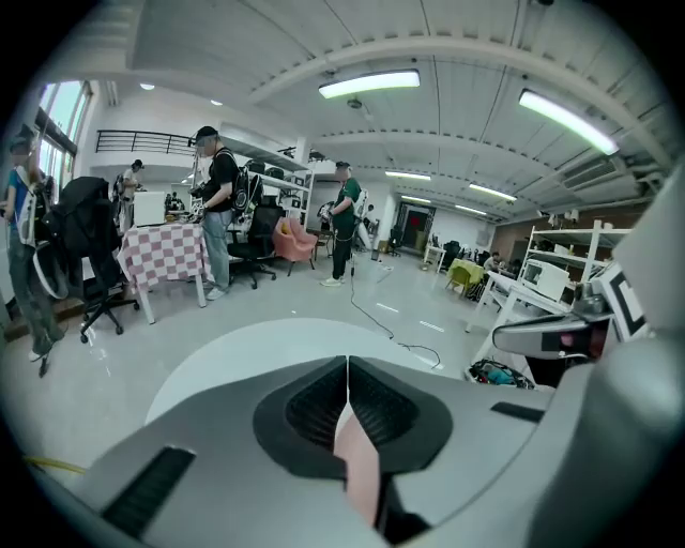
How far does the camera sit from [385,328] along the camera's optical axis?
5.006 feet

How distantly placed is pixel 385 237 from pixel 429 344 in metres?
4.910

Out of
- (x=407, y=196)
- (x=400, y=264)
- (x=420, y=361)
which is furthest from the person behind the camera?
(x=407, y=196)

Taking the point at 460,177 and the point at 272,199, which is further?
the point at 460,177

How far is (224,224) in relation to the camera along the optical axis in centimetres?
125.5

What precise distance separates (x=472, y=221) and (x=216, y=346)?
6969 millimetres

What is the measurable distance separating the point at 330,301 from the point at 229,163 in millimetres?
1698

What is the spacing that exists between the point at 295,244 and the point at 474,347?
101.19 inches

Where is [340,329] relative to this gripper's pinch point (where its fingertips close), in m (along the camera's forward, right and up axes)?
(0.272, -0.019, -0.073)

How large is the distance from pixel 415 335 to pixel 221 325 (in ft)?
5.744

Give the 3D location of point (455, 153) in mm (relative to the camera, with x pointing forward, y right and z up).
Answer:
(2394, 2203, 2490)

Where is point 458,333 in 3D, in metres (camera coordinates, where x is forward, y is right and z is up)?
(1.603, 1.314, -0.653)

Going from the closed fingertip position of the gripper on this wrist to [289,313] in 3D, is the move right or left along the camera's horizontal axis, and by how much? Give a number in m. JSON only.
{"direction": "left", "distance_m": 0.539}

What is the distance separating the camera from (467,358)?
121.8 cm

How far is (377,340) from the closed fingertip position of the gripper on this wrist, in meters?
0.282

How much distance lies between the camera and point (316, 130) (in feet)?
8.884

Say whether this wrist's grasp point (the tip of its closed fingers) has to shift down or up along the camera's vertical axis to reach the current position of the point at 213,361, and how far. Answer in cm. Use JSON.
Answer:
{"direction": "down", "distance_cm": 9.3}

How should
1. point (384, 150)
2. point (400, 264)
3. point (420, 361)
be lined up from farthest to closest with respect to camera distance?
point (400, 264)
point (384, 150)
point (420, 361)

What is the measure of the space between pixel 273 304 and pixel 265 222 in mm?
1101

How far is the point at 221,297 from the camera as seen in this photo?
142.6 cm

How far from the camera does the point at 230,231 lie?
1761 millimetres

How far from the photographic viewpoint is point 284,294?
5.779 ft

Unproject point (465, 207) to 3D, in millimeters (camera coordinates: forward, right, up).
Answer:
(4706, 4237, 2499)

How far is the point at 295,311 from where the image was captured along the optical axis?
4.945 ft

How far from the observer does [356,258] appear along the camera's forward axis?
13.416ft

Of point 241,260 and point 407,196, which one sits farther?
point 407,196
